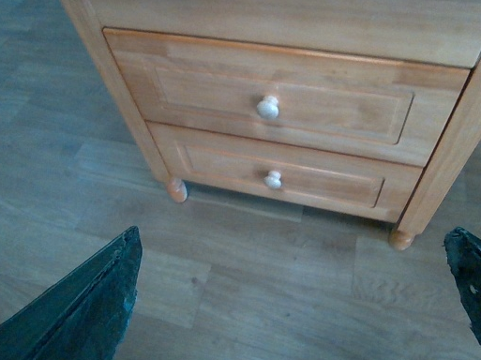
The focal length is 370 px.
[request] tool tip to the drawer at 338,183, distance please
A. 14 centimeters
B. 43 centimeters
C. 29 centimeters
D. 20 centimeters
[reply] B. 43 centimeters
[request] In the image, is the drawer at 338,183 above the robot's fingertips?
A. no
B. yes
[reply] B. yes
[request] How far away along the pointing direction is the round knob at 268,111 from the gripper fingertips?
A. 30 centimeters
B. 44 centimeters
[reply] A. 30 centimeters
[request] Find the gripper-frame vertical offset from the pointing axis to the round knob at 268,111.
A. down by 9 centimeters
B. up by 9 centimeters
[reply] A. down by 9 centimeters
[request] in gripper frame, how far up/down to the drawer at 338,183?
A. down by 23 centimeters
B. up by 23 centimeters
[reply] A. down by 23 centimeters
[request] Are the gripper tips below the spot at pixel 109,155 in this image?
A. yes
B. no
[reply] A. yes
